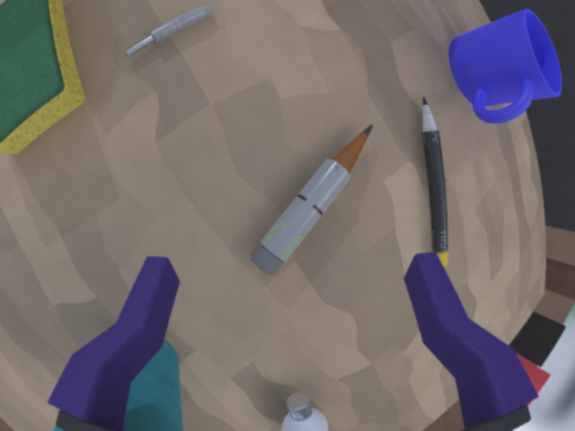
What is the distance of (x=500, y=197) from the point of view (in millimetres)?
210

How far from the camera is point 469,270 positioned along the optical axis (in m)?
0.21

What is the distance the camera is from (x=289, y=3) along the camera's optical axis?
0.14 m

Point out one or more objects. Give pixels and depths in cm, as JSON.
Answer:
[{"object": "plug", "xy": [173, 27], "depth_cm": 11.5}, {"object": "sponge", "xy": [38, 74], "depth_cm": 7.8}, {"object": "marker", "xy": [307, 206], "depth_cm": 14.0}, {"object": "bulb", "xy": [303, 415], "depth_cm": 15.2}, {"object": "mug", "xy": [505, 65], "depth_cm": 12.6}]

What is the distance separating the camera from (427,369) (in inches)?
8.58

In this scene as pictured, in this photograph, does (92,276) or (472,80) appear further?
(472,80)

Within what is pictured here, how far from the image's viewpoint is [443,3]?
0.17 metres

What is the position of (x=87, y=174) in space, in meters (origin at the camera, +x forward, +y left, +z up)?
(0.122, 0.112, 0.023)

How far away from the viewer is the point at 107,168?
0.409 ft

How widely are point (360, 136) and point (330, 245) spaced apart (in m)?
0.07

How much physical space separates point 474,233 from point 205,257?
0.735ft

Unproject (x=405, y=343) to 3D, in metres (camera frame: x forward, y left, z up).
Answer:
(0.200, -0.102, -0.111)

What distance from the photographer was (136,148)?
5.03 inches

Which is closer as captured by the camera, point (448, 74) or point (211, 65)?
point (211, 65)

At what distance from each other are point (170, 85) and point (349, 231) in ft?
0.45

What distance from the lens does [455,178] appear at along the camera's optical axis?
18.8cm

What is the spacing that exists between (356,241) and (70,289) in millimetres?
187
